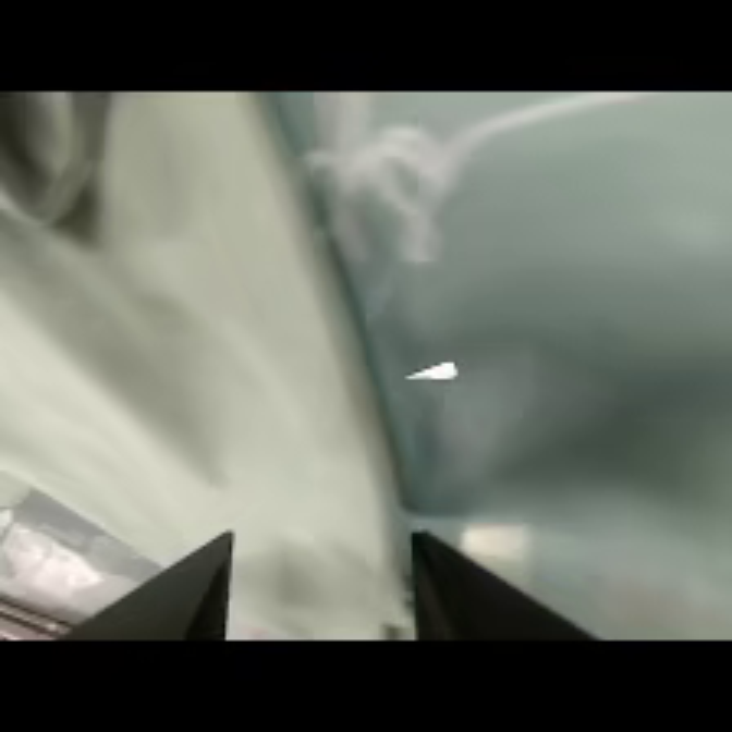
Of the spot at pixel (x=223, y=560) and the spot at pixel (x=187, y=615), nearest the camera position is the spot at pixel (x=187, y=615).
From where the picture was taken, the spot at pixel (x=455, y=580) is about 16.1 cm away.
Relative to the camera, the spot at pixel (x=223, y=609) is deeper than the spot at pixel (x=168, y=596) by 3.1 cm.
